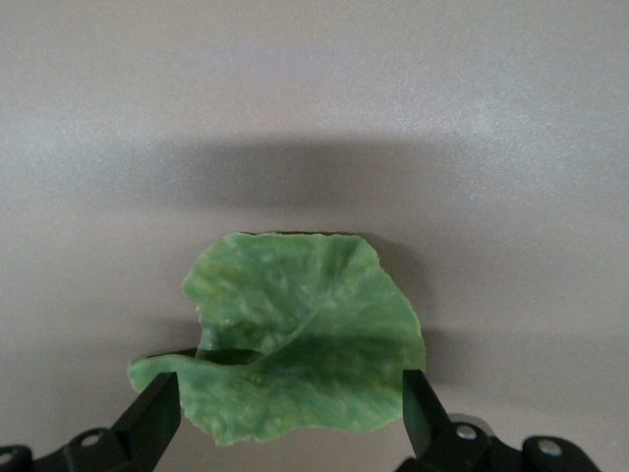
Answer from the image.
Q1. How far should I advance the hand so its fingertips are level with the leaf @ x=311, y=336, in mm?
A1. 17 mm

